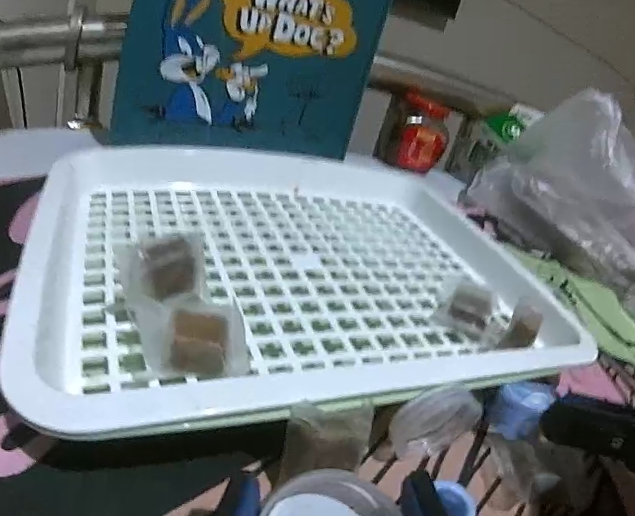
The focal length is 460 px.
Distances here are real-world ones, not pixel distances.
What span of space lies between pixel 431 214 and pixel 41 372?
339 mm

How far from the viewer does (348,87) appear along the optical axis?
0.482m

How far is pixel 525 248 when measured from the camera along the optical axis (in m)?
0.471

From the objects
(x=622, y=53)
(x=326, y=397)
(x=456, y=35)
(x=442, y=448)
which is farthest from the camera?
(x=622, y=53)

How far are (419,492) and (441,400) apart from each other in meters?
0.076

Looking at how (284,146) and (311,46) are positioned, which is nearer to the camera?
(311,46)

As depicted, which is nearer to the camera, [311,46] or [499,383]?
[499,383]

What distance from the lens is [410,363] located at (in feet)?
0.584

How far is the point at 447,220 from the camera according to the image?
38.1cm

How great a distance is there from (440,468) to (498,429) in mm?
44

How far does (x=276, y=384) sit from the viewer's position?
150mm

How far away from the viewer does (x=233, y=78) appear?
445mm

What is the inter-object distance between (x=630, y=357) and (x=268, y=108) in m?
0.428

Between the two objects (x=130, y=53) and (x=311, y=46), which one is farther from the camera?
(x=311, y=46)

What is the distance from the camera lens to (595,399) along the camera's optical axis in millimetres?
181

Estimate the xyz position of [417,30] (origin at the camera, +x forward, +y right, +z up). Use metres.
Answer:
(1.640, 0.379, 0.935)

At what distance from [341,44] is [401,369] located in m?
0.395

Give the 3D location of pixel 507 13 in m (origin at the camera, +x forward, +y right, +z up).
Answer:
(1.679, 0.793, 1.128)

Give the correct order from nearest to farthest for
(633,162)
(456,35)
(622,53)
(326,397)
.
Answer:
(326,397), (633,162), (456,35), (622,53)

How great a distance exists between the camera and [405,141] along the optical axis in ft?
1.924

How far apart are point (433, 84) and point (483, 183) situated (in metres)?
0.201

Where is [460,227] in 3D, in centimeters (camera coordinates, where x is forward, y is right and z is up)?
(36.8, 11.8, 2.9)

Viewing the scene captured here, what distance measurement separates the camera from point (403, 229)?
37.6cm
